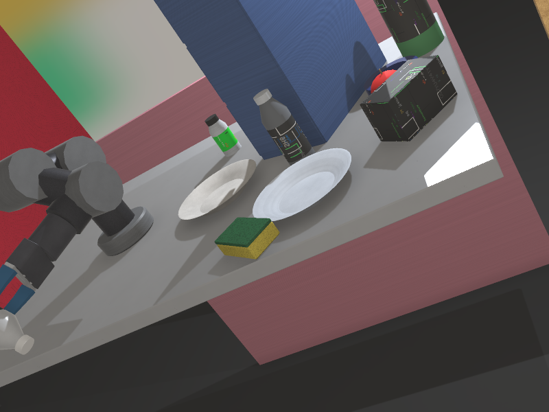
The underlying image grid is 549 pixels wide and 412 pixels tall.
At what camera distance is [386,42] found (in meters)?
1.350

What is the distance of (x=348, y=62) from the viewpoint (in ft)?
3.768

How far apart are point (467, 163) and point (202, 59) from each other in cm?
54.9

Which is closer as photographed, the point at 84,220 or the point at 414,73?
the point at 414,73

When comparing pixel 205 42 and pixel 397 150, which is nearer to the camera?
pixel 397 150

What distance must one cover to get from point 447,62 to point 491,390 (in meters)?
0.971

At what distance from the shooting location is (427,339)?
73.67 inches

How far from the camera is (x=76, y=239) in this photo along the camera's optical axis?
1.492m

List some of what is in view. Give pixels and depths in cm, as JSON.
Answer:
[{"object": "plate", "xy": [302, 185], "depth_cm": 96.5}, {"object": "sponge", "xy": [247, 237], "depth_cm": 85.9}, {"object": "box", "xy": [409, 99], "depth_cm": 87.3}, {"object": "bottle", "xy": [222, 135], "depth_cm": 130.6}]

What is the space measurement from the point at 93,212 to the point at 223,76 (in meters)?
0.346

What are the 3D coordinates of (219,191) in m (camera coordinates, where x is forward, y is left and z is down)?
(1.166, 0.110, -0.028)

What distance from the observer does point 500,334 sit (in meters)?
1.725

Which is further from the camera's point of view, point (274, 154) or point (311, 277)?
point (311, 277)

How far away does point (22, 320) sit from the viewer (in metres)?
1.225

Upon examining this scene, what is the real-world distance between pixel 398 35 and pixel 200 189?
49.9 centimetres

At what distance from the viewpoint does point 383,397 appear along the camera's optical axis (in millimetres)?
1781

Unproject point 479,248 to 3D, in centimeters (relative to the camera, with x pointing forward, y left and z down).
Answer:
(184.3, -64.4, 13.5)

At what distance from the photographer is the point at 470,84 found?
157.4 cm
